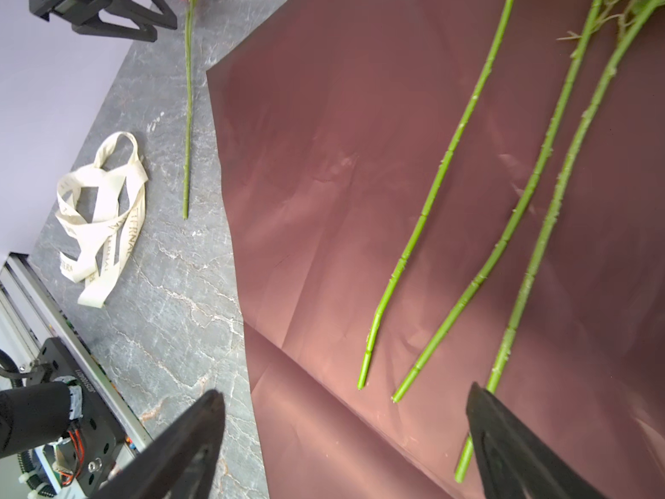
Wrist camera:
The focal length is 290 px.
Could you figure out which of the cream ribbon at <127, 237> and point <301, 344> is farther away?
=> cream ribbon at <127, 237>
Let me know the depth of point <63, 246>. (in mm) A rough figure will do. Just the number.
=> 451
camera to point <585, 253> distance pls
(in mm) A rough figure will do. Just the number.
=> 184
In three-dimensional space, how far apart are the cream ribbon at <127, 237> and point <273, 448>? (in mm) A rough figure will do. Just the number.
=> 293
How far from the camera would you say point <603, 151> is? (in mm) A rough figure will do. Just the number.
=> 189
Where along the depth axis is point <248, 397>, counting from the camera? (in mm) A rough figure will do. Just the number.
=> 273
